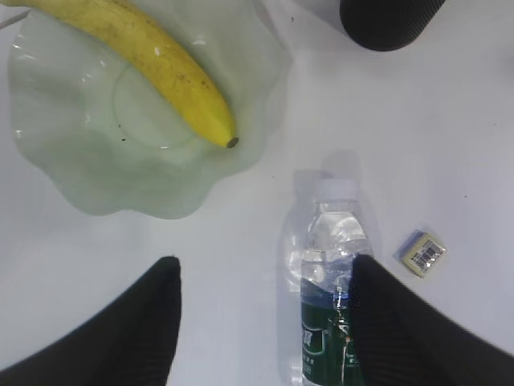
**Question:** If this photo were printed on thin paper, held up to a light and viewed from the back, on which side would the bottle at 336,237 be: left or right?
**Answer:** left

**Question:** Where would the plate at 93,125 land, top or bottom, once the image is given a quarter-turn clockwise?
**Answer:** top

